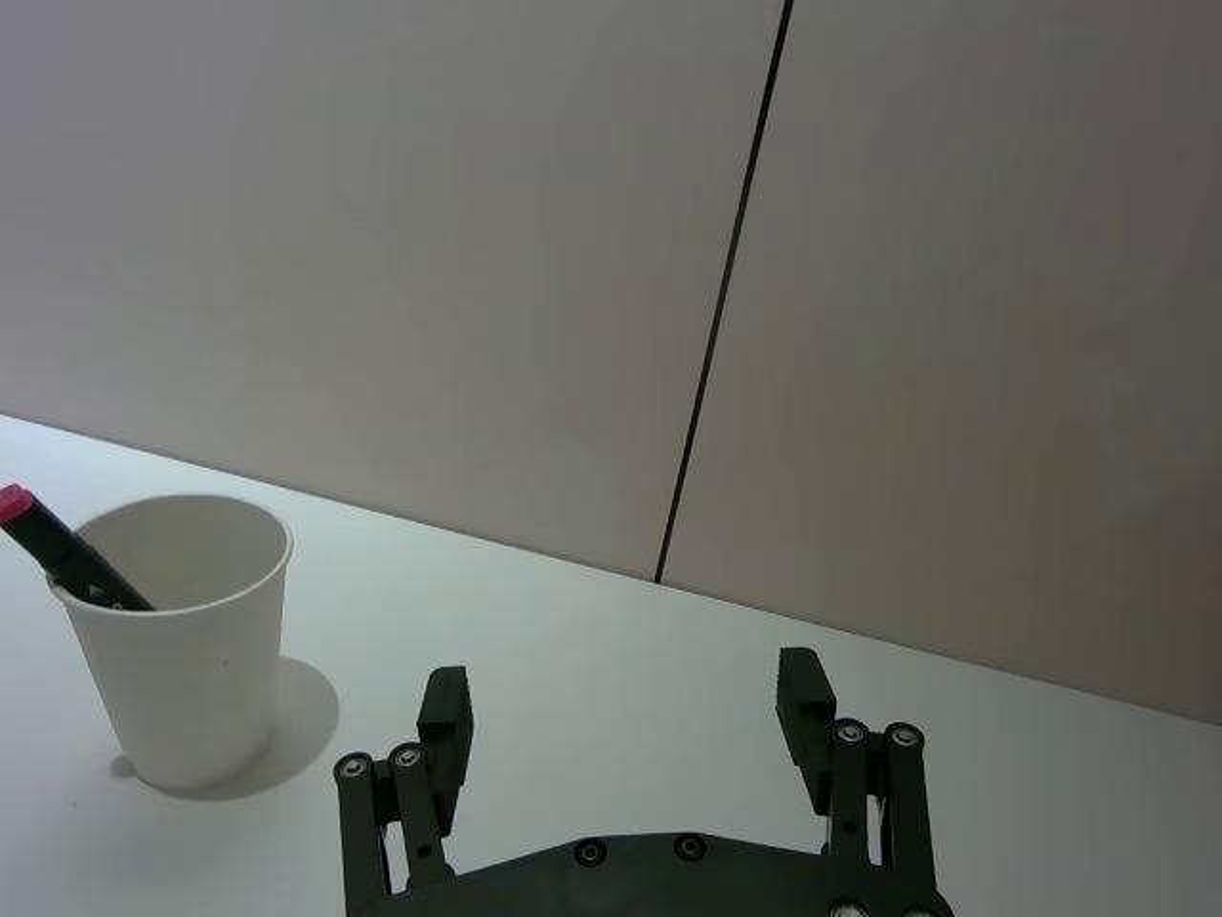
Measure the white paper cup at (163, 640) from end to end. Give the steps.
Actual size ≈ 12.9 cm
Opposite edges: (148, 782), (179, 495)
Size in pixels = √((179 − 148)² + (782 − 495)²) = 289 px
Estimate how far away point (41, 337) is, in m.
0.55
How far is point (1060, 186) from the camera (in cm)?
36.5
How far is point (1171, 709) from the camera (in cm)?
48.0
